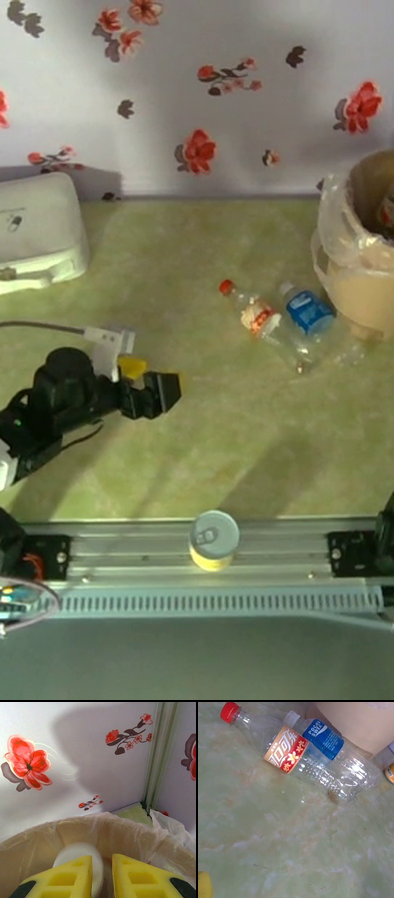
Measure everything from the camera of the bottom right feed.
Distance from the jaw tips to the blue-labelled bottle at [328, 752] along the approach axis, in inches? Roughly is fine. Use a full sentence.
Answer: The remaining forward travel before the fingers are even with the blue-labelled bottle at [328, 752] is 12 in.
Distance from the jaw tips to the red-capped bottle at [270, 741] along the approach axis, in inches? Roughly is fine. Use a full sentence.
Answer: The remaining forward travel before the fingers are even with the red-capped bottle at [270, 741] is 10 in.
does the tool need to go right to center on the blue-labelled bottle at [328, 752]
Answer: Yes
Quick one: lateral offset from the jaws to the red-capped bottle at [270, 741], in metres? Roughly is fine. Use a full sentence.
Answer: The sideways correction needed to align the end effector with the red-capped bottle at [270, 741] is 0.07 m left.
